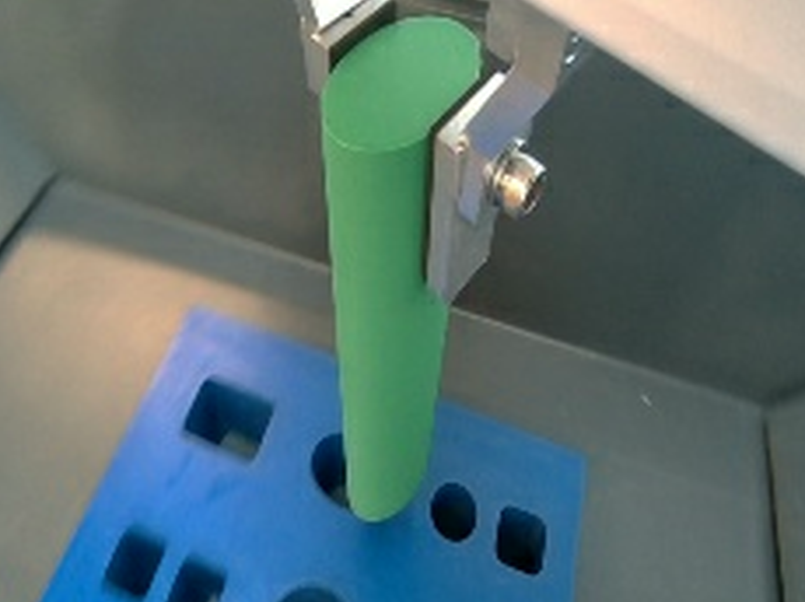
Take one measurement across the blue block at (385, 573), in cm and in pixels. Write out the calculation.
Physical span ~ 23.7 cm
Edges: (72, 544), (570, 591)
Span in the image = sqrt((570 - 72)**2 + (591 - 544)**2) = 500 px
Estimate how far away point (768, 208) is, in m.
0.296
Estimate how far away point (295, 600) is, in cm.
26.0
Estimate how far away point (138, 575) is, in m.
0.277
